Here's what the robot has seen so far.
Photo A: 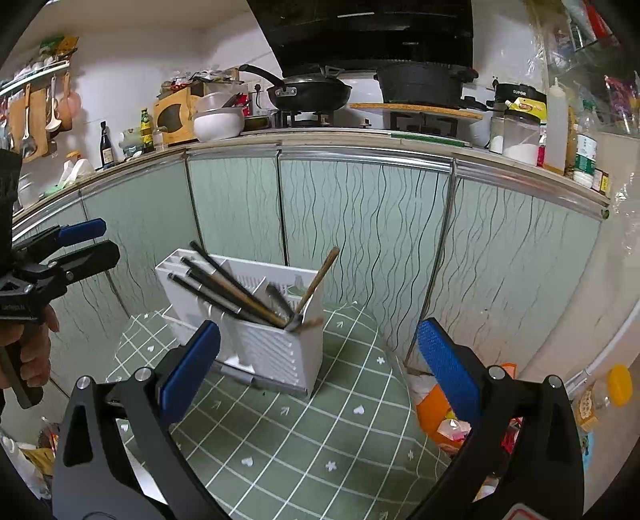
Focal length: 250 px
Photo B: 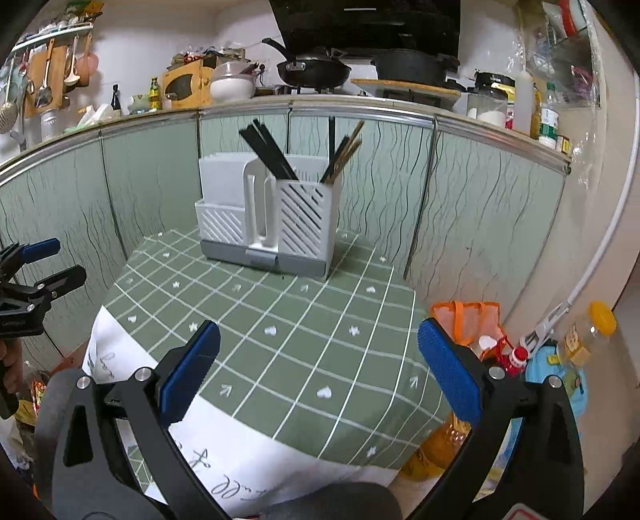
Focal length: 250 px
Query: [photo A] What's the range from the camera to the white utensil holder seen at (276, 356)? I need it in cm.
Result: 27.6 centimeters.
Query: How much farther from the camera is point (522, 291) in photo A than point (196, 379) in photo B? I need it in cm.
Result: 37.4 centimeters.
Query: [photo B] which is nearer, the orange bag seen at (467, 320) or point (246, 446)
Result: Point (246, 446).
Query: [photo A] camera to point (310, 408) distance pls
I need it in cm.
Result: 31.4 centimeters.
